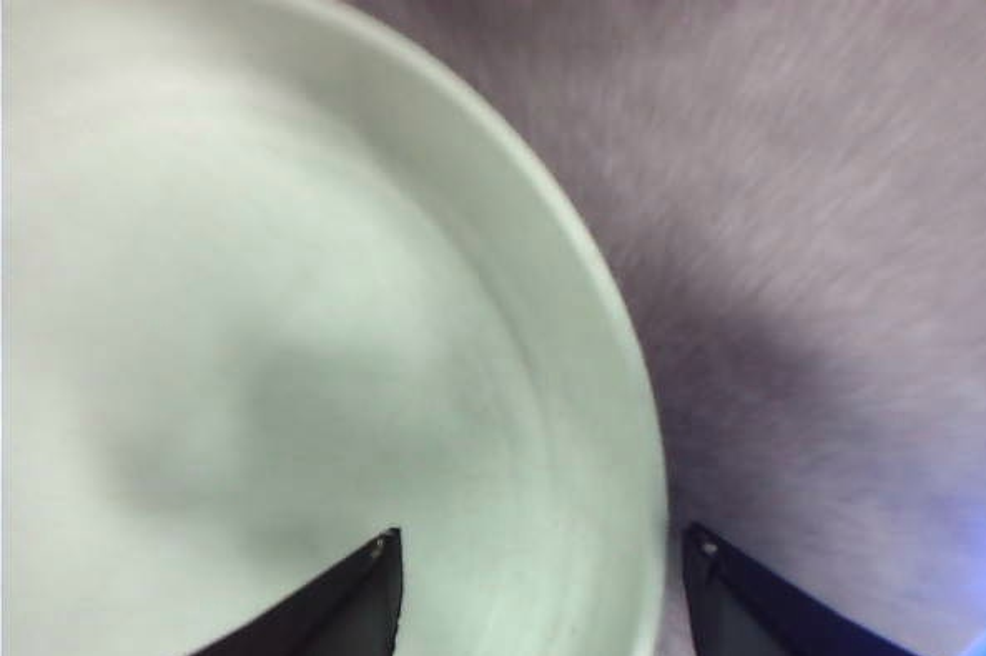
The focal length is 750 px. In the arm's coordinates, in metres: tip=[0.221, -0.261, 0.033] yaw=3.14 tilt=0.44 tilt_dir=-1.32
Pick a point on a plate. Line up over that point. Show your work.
Plate: pixel (251, 332)
Where the gripper would land: (555, 539)
Error right in the picture ≈ -0.064 m
Error up in the picture ≈ 0.044 m
Picture right, in the arm's axes = (cos(yaw), sin(yaw)) = (cos(3.14), sin(3.14)) = (-1.000, 0.002)
Picture up, in the arm's axes = (-sin(yaw), cos(yaw)) = (-0.002, -1.000)
Move = error right × picture right + error up × picture up = -0.064 × (-1.000, 0.002) + 0.044 × (-0.002, -1.000) = (0.064, -0.044) m
Goal = tip + move = (0.221, -0.261) + (0.064, -0.044) = (0.285, -0.305) m
Length of the move = √(0.064² + (-0.044)²) = 0.078 m
Lined up to begin with (within 0.02 m)? 0.078 ≥ 0.02, so no
